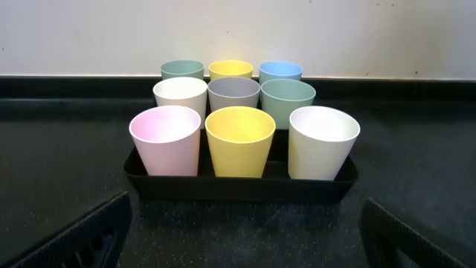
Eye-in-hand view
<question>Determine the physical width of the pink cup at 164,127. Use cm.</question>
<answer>Just about 6.4 cm.</answer>
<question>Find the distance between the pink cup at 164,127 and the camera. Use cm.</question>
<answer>About 28.0 cm.</answer>
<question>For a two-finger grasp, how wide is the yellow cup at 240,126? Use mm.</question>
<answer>I'd say 64 mm.</answer>
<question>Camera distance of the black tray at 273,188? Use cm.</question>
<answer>25.8 cm or so.</answer>
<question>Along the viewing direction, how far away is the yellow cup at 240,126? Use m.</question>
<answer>The yellow cup at 240,126 sits about 0.290 m away.</answer>
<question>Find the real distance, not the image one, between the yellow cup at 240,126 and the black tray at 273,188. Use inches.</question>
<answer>Roughly 3.2 in in a straight line.</answer>
